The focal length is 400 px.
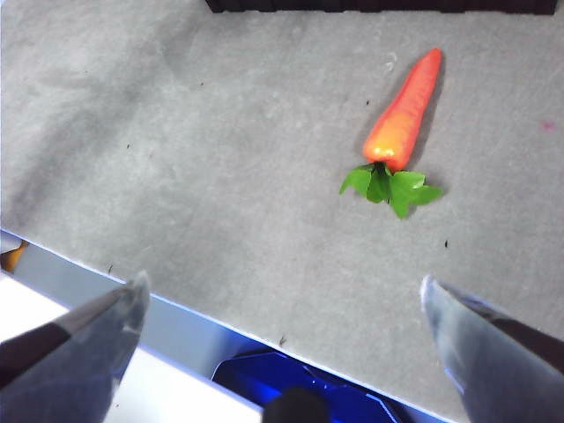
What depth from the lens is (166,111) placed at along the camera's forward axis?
0.504m

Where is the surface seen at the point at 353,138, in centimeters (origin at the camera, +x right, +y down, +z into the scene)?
(6.6, -7.2, 40.2)

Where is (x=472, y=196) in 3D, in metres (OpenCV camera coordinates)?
(0.158, -0.012, 0.343)

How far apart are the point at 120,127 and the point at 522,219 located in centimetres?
47.0

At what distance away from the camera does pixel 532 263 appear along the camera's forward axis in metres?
0.309

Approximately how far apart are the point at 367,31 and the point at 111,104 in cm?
34.9

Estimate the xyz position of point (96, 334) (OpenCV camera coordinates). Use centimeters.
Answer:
(-4.7, 3.1, 9.8)

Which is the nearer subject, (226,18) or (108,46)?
(226,18)

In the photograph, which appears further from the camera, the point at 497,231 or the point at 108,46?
the point at 108,46

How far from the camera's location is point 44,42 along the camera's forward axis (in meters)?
0.661

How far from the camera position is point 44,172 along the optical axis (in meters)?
0.539

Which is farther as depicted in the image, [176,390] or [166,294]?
[166,294]

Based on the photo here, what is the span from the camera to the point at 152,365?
0.387m

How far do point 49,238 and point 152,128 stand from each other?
0.184 m

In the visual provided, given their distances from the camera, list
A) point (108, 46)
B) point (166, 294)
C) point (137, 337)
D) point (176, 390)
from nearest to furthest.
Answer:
point (137, 337)
point (176, 390)
point (166, 294)
point (108, 46)

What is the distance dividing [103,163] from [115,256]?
13.3 centimetres

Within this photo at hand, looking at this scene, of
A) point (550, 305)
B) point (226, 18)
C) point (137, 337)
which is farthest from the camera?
point (226, 18)

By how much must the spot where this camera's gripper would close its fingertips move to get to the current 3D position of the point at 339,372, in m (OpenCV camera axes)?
(0.042, 0.108, 0.195)

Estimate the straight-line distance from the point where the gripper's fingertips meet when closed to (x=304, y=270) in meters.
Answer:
0.240

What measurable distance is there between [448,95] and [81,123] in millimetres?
470

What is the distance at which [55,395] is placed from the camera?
8.5 centimetres

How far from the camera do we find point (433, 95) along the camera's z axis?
0.389 meters

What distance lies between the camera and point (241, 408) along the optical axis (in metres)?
0.342

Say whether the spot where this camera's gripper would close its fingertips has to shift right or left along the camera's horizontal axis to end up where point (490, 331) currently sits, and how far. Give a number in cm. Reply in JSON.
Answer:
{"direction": "right", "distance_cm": 5.0}

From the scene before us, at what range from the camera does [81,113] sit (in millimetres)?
559

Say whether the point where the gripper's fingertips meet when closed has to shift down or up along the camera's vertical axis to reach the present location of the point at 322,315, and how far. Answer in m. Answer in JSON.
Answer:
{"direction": "down", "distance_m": 0.067}

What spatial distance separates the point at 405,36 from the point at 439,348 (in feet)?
1.266
